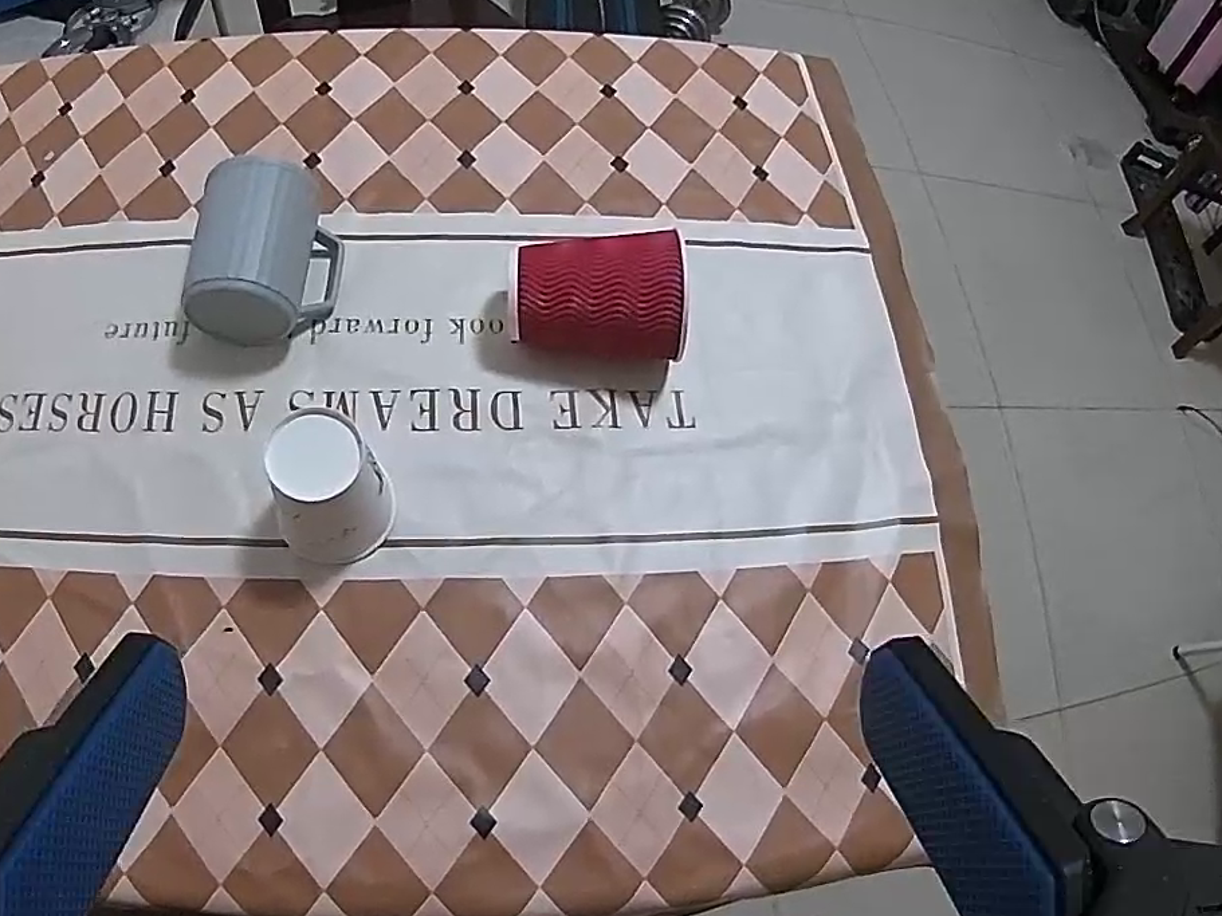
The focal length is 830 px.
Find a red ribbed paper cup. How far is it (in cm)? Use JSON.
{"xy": [582, 293], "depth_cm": 49.8}
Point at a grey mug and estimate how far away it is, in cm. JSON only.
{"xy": [255, 238], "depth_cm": 48.2}
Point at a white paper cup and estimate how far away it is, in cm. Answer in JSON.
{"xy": [329, 487], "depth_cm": 41.1}
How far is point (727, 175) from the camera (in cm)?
63.8
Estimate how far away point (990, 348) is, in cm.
147.3
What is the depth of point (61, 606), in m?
0.45
